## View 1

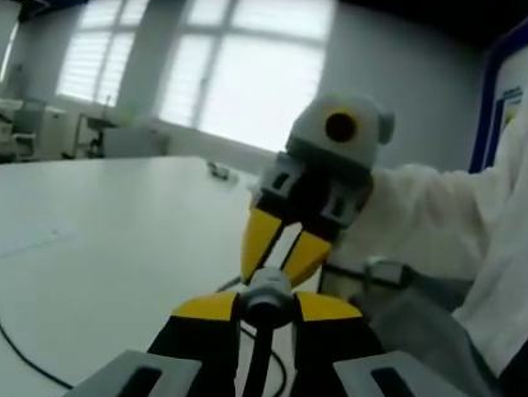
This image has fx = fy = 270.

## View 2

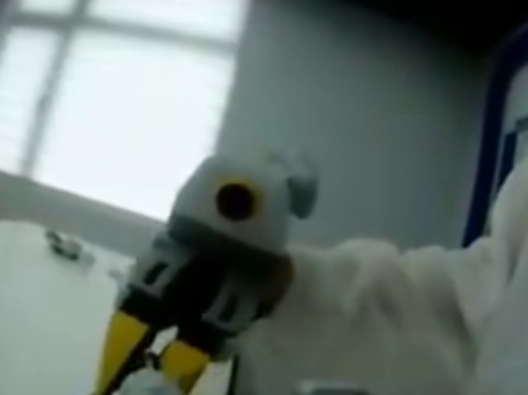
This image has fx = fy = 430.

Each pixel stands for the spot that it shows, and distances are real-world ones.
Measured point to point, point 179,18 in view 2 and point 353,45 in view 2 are 1.1 meters apart.
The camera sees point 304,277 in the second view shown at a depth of 0.3 meters.
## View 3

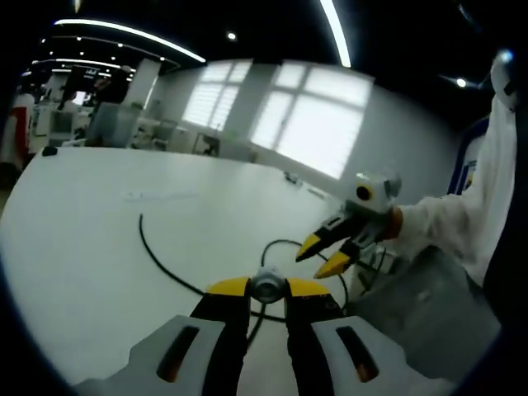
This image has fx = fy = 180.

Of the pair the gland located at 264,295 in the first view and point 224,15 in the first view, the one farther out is point 224,15 in the first view.
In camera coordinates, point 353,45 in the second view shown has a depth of 2.5 meters.
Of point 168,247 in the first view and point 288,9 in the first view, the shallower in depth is point 168,247 in the first view.
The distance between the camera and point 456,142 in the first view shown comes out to 2.0 meters.
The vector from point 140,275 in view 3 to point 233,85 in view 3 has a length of 3.7 meters.
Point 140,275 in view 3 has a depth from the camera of 0.2 meters.
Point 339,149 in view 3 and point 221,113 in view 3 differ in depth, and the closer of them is point 339,149 in view 3.
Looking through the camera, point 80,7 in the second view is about 2.5 meters away.
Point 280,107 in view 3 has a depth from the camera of 2.6 meters.
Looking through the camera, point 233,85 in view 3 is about 3.0 meters away.
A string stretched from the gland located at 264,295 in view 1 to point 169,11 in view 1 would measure 3.4 meters.
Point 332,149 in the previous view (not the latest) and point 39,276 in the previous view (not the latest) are 1.8 meters apart.
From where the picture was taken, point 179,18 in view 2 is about 2.5 meters away.
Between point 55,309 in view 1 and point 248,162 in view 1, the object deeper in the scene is point 248,162 in view 1.
